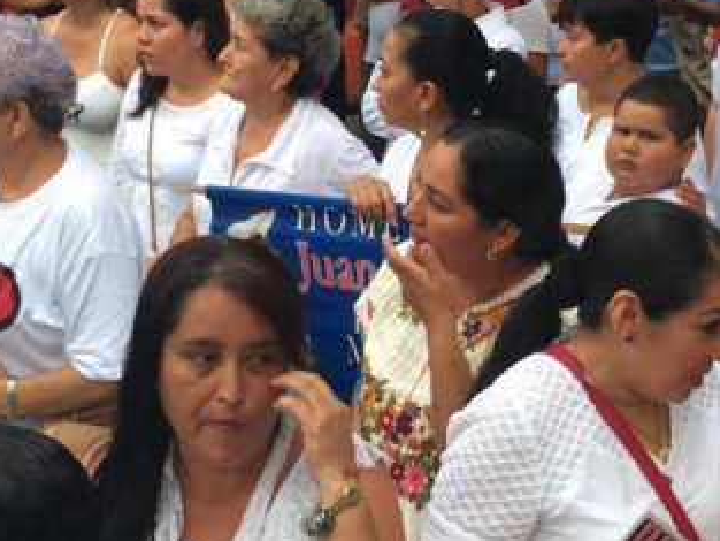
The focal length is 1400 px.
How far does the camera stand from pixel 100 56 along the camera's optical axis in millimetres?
4945

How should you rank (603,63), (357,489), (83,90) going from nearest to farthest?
1. (357,489)
2. (603,63)
3. (83,90)

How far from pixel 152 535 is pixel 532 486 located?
1.99 feet

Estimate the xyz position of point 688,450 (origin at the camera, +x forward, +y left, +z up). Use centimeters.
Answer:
(242, -58, -31)

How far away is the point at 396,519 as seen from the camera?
7.35 feet

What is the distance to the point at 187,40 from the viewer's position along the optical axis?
14.1 ft

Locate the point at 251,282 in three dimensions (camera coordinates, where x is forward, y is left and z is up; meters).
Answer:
(2.22, 0.17, -0.02)

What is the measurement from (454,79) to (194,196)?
95cm

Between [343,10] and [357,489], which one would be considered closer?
[357,489]

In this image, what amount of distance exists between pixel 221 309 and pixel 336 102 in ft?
16.9

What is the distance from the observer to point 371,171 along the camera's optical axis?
421 centimetres

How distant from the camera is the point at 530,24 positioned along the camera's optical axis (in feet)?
17.1

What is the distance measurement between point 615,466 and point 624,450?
0.10 feet

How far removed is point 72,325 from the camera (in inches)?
134

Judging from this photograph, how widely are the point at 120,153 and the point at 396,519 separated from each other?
2.52 m

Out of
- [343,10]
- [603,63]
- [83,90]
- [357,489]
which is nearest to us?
[357,489]

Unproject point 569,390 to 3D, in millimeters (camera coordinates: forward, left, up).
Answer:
(2326, -351, -201)

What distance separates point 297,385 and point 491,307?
87 cm

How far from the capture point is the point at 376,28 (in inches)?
266

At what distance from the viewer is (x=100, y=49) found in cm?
496

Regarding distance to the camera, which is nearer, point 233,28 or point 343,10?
point 233,28

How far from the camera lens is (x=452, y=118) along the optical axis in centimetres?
377
